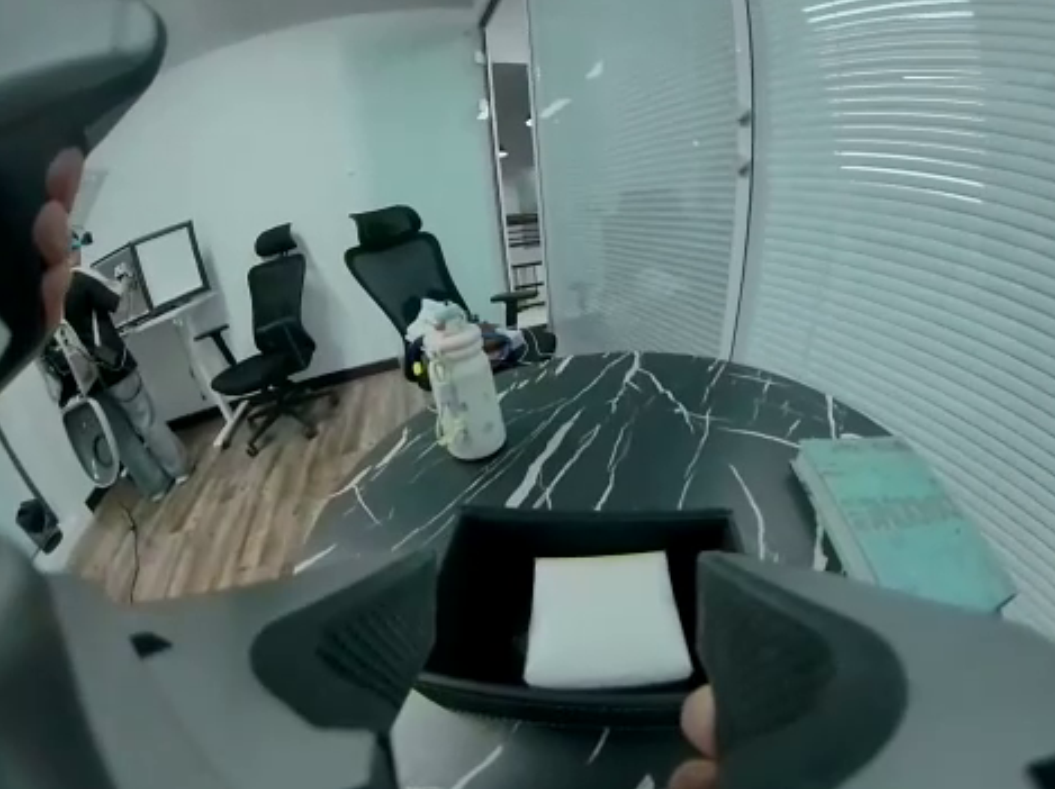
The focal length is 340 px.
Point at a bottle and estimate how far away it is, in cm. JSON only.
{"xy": [462, 376], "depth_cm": 37.1}
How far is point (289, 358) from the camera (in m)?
1.690
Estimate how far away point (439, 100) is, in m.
1.704
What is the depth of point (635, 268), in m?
0.940
